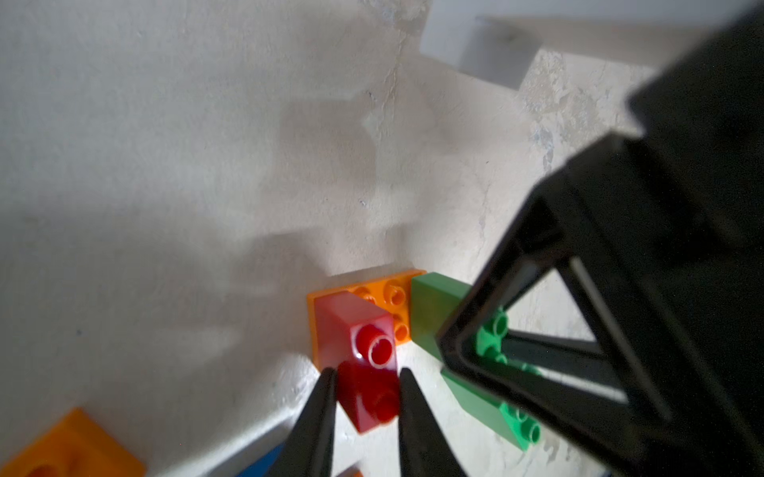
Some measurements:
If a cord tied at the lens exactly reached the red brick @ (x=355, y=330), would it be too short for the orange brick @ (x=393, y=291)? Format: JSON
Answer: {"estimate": "yes"}
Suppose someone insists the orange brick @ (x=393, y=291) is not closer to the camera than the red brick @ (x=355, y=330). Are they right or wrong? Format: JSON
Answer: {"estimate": "right"}
